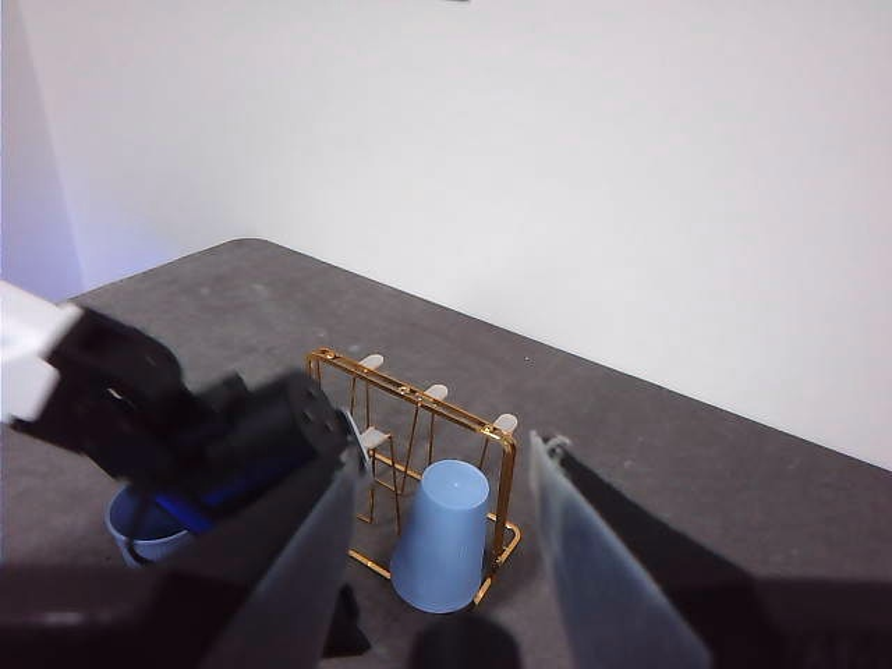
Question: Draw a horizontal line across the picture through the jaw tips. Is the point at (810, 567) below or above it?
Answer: Below.

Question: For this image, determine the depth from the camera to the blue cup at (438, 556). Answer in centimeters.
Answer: 50.2 centimeters.

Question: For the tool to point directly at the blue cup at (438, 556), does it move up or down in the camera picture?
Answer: Down.

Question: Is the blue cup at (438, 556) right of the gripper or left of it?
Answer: Left.

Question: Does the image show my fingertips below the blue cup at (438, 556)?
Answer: No.

